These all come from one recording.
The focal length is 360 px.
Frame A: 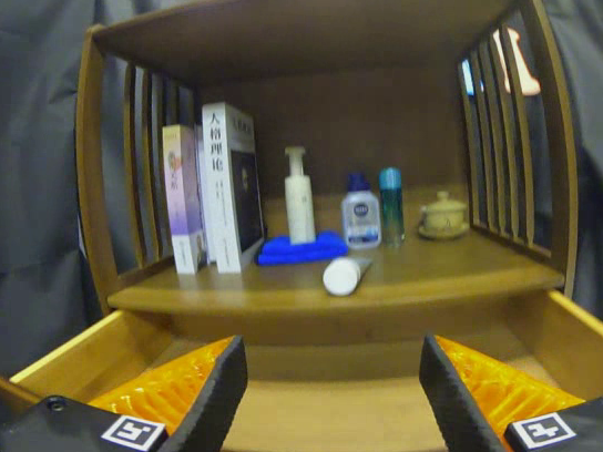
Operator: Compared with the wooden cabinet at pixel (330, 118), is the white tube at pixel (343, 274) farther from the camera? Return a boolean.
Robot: false
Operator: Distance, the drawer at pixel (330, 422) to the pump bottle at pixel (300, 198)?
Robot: 39.4cm
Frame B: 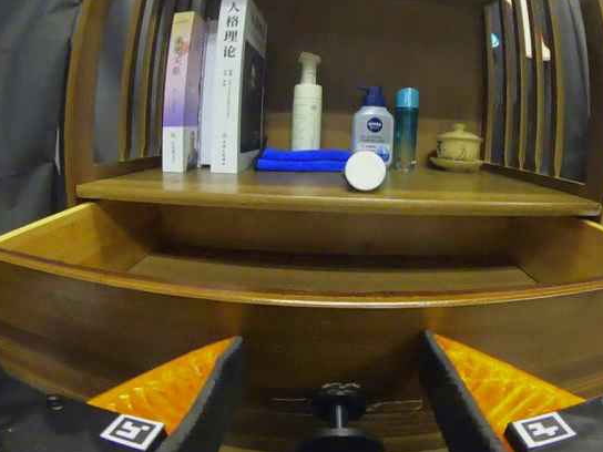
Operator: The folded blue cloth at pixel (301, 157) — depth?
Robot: 47.2cm
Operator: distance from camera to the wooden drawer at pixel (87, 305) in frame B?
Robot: 15.1cm
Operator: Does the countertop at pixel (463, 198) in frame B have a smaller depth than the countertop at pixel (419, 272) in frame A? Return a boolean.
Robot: true
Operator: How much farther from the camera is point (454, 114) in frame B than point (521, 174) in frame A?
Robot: 17.5cm
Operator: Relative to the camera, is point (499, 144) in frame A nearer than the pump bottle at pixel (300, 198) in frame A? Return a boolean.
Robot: true
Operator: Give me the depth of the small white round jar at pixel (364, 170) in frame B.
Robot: 31.0cm
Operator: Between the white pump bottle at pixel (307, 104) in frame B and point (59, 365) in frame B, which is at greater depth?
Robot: the white pump bottle at pixel (307, 104) in frame B
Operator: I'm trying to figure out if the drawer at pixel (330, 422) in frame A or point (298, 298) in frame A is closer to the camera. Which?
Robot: the drawer at pixel (330, 422) in frame A
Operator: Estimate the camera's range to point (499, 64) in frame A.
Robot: 42.0cm
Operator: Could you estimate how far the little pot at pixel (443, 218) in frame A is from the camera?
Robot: 57.0cm
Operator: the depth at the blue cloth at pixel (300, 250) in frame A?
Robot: 54.3cm
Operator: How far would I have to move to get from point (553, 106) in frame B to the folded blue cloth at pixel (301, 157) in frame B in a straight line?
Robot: 34.0cm
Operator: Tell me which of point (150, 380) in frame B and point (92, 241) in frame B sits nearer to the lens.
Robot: point (150, 380) in frame B
